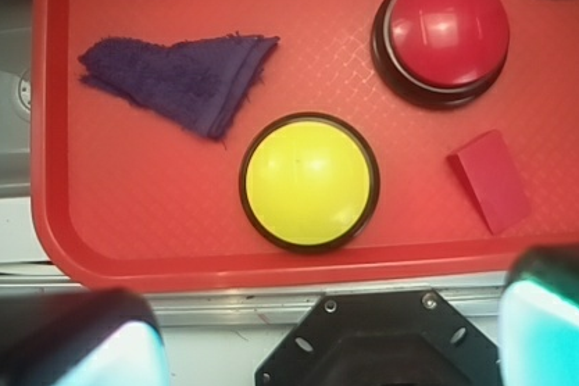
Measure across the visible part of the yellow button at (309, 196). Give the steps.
Physical span ≈ 8.3 cm
Endpoints: (309, 114), (309, 250)
Span in pixels = 250 - 114 = 136 px
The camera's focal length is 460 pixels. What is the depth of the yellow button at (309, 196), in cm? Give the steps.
Distance from the camera = focal length * physical span / span in pixels = 460 * 8.3 / 136 = 28.1 cm
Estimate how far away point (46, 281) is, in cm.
30.6
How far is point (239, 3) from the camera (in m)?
0.324
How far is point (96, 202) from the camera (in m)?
0.310
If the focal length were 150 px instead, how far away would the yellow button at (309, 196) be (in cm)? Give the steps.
Distance from the camera = focal length * physical span / span in pixels = 150 * 8.3 / 136 = 9.2 cm
